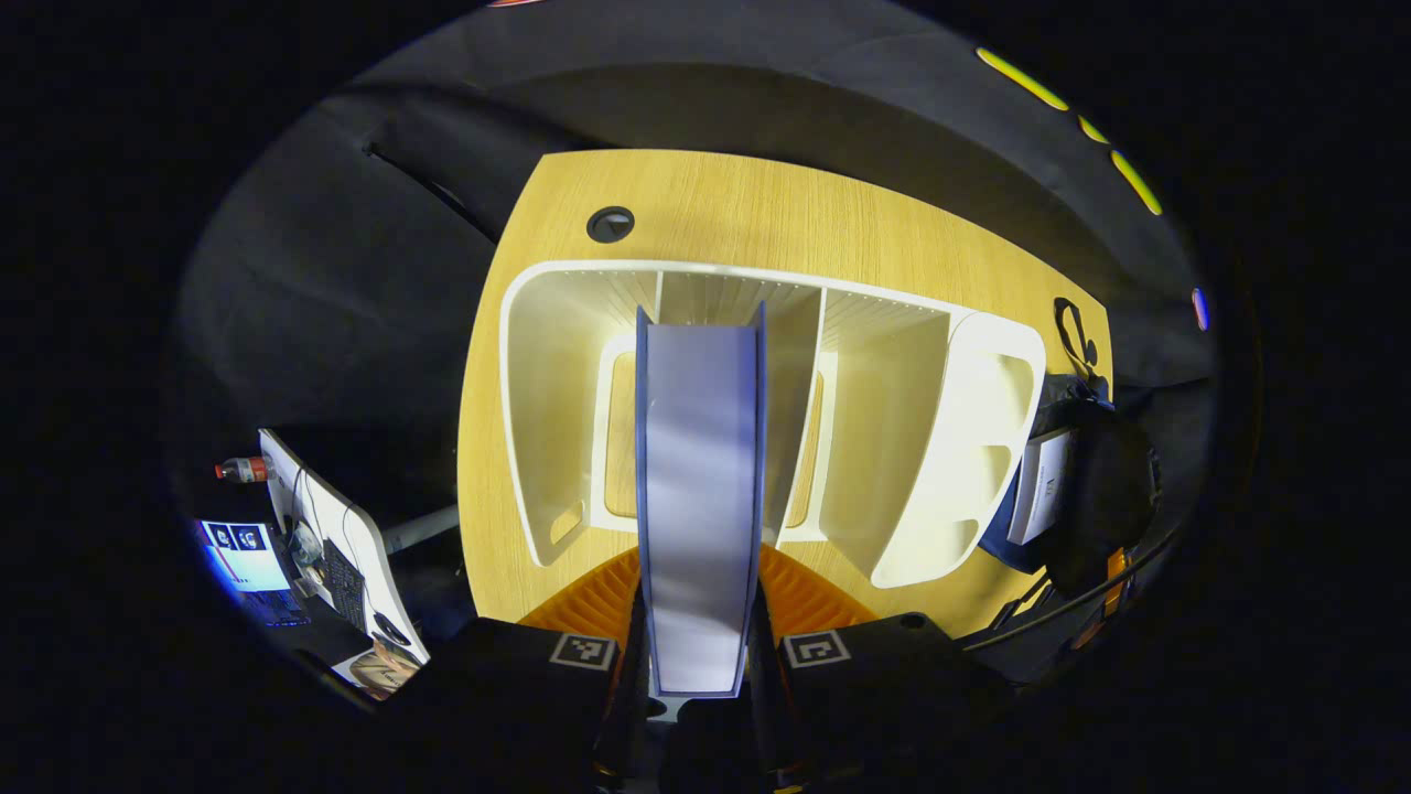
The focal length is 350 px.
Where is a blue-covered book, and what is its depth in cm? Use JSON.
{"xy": [699, 485], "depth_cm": 10.5}
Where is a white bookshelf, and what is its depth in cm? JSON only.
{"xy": [937, 441], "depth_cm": 18.1}
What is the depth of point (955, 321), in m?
0.159
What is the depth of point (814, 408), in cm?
35.0
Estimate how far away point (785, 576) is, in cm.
11.0
